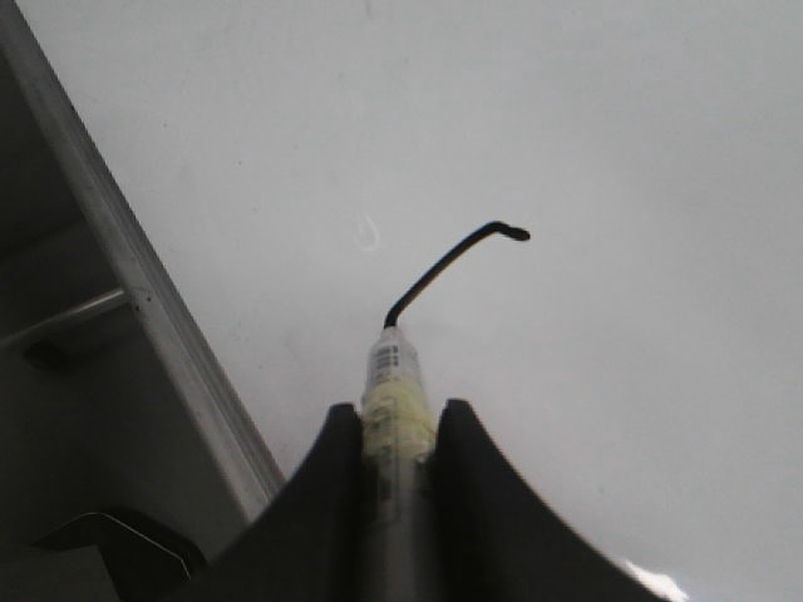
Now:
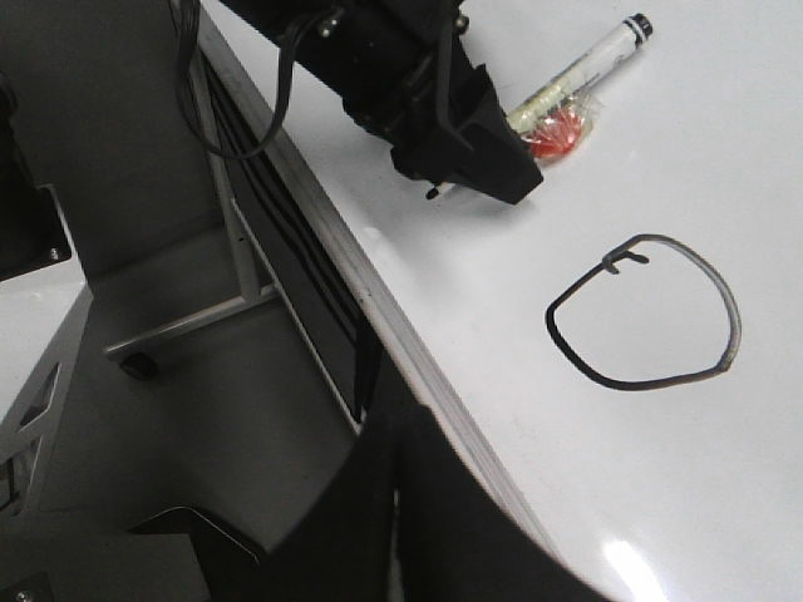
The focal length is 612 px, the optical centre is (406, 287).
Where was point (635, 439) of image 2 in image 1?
hidden
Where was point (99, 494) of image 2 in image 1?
[5, 502]
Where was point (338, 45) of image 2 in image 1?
moved
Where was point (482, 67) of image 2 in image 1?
moved
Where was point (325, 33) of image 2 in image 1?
moved
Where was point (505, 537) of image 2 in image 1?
on the gripper
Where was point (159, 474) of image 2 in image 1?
[72, 476]
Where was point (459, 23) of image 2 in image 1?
moved
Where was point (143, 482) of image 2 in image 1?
[54, 485]
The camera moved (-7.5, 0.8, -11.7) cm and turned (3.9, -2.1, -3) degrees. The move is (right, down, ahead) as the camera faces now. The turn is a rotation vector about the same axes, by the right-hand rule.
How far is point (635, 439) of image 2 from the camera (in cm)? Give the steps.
Same point in image 1: hidden, so can't triangulate
Depth ≈ 27.4 cm
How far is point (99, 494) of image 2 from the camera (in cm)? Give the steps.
Same point in image 1: (5, 502)
Lens distortion: small
Corrected for the turn = (5, 502) rotated by (-3.9, 2.1, 3) degrees = (15, 523)
Disparity in x = 15 - 99 = -84 px
Pixels from centre = 15 - 406 = -391 px
Depth = (focal length · move right - pixels from centre · move ahead) / disparity = (612 · (-7.5) - (-391) · (-11.7)) / (-84) = (-4590 - 4574.7) / (-84) = -9164.7 / (-84) = 109.1 cm
